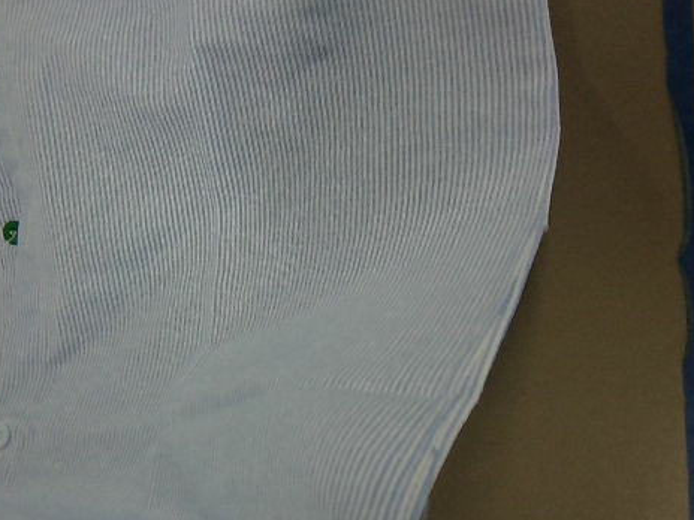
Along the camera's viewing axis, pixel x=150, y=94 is 29.9 cm out.
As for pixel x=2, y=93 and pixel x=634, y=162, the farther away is pixel x=2, y=93.
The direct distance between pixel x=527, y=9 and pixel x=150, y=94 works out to 16.0 cm.
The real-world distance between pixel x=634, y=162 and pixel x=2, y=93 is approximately 28.1 cm.
